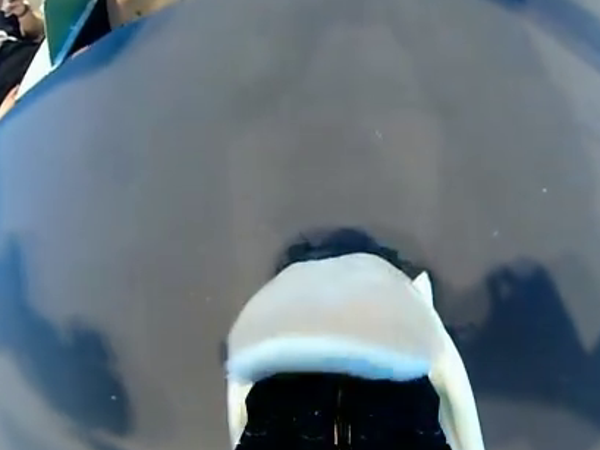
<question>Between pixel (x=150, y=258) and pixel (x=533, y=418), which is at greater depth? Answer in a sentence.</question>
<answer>Between pixel (x=150, y=258) and pixel (x=533, y=418), the greater distance from the camera belongs to pixel (x=150, y=258).</answer>
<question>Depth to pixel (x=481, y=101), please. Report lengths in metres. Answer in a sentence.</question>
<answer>The z-distance from the camera to pixel (x=481, y=101) is 0.177 meters.</answer>
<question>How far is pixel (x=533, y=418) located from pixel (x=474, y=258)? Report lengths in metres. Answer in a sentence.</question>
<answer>The actual distance between pixel (x=533, y=418) and pixel (x=474, y=258) is close to 0.121 meters.</answer>
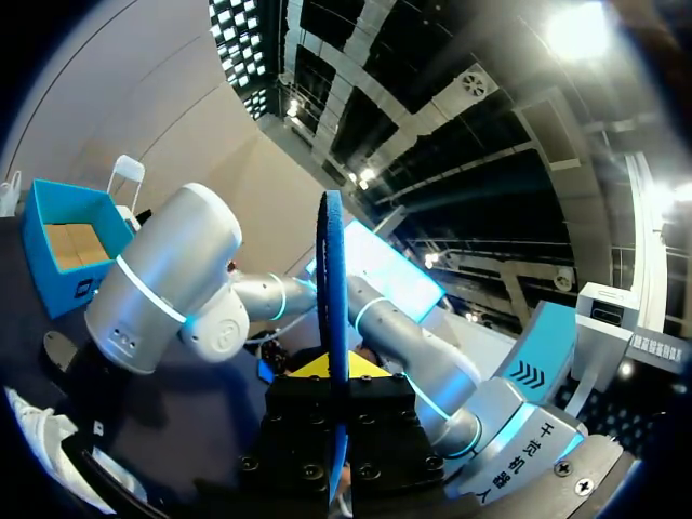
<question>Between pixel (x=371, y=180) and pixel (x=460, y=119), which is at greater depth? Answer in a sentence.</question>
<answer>Between pixel (x=371, y=180) and pixel (x=460, y=119), the greater distance from the camera belongs to pixel (x=371, y=180).</answer>
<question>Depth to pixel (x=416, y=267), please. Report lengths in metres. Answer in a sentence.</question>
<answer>The z-distance from the camera to pixel (x=416, y=267) is 1.738 meters.</answer>
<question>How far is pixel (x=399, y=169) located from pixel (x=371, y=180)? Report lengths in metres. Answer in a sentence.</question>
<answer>The actual distance between pixel (x=399, y=169) and pixel (x=371, y=180) is close to 1.591 meters.</answer>
